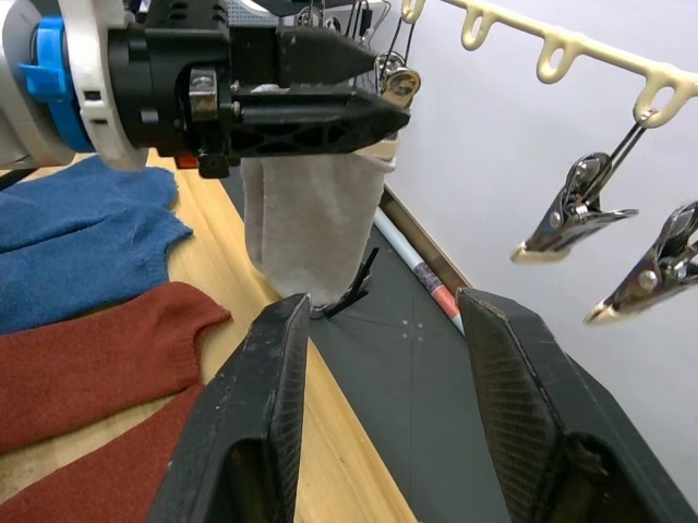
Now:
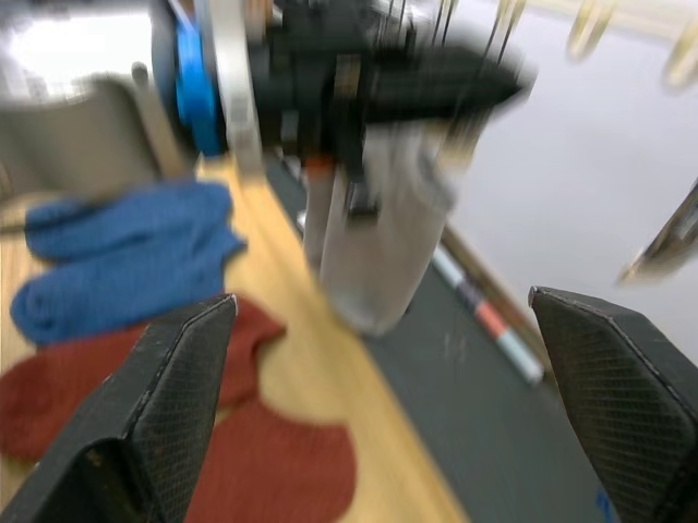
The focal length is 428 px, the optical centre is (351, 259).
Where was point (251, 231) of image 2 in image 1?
[197, 220]
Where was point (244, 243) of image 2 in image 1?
[190, 232]
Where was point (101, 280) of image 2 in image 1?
[37, 272]
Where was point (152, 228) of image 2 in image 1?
[91, 217]
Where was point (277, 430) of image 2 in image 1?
hidden
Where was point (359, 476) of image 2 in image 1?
[301, 455]
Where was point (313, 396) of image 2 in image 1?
hidden
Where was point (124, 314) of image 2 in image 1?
[62, 305]
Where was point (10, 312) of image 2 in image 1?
out of view
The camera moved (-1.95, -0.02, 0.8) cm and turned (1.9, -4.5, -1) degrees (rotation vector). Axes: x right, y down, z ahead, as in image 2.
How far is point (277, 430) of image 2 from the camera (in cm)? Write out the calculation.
Match in image 1: hidden, so can't triangulate
Depth: about 29.2 cm
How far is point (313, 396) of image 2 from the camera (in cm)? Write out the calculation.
Match in image 1: hidden, so can't triangulate
Depth: about 31.6 cm
